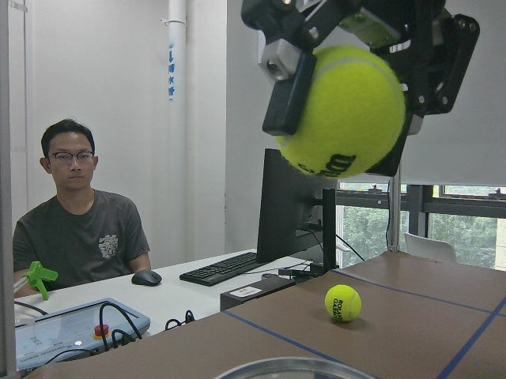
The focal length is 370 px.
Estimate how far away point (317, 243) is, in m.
1.28
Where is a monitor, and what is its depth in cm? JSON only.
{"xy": [297, 204], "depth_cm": 114.0}
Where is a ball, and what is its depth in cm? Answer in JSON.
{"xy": [350, 126], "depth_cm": 16.8}
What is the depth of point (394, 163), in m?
0.21
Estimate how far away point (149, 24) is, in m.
2.50
